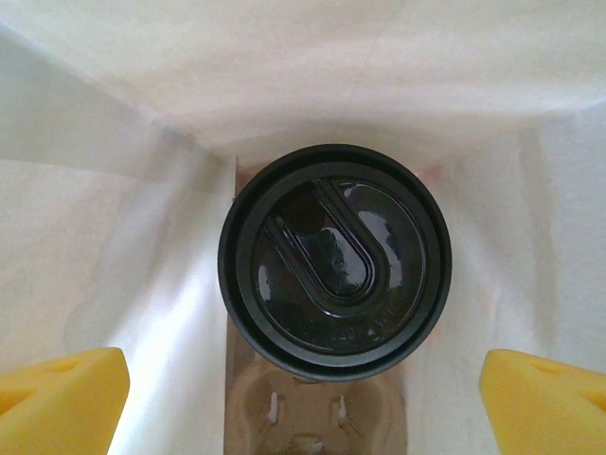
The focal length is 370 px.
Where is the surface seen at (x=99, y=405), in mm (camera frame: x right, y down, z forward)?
(-44, 40, 82)

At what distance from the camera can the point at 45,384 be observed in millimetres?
71

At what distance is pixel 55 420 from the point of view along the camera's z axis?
0.068 meters

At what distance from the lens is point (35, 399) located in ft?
0.216

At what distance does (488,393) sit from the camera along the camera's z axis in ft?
0.299

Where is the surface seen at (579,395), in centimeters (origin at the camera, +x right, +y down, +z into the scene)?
(5.1, 3.0, 6.7)

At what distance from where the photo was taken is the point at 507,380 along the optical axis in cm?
8.2

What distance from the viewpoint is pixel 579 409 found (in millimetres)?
63

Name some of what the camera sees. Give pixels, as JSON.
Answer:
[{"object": "bag", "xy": [124, 237]}, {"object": "lidded coffee cup", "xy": [334, 262]}]

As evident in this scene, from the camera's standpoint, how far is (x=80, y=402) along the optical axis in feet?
0.247

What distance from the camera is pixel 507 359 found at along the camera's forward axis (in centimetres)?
8.3

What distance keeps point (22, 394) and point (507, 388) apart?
0.100 meters
